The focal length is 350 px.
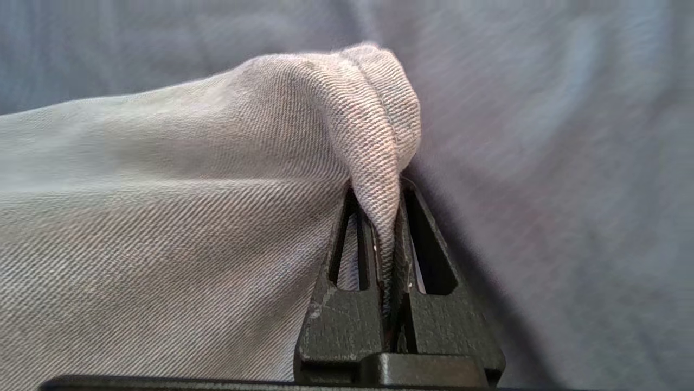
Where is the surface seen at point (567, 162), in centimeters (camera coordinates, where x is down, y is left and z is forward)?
(-2.2, -13.8, 21.8)

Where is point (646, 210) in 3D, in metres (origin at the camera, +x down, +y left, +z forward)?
(0.008, -0.176, 0.205)

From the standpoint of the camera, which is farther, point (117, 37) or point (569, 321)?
point (117, 37)

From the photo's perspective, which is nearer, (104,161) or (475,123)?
(104,161)

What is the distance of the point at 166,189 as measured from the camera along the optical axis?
5.79 inches

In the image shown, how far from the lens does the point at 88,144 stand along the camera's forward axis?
16.5cm

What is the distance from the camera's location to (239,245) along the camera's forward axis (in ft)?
0.493

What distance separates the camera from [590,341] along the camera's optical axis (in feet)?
0.580

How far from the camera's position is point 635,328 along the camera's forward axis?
179mm

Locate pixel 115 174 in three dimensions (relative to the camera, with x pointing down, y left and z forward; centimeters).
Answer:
(-1.0, 10.9, 16.1)

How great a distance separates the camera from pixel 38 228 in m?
0.143

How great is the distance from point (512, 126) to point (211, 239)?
0.637ft

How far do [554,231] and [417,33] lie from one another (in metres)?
0.149

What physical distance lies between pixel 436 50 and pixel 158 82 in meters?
0.195

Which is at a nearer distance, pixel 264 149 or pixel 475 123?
pixel 264 149

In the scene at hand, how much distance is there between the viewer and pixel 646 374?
0.559 feet

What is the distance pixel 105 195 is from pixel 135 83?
13.9cm

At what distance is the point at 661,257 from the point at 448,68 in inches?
6.51

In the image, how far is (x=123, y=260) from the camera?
14.4cm

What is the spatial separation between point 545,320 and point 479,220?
62mm

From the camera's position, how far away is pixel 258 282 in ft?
0.491
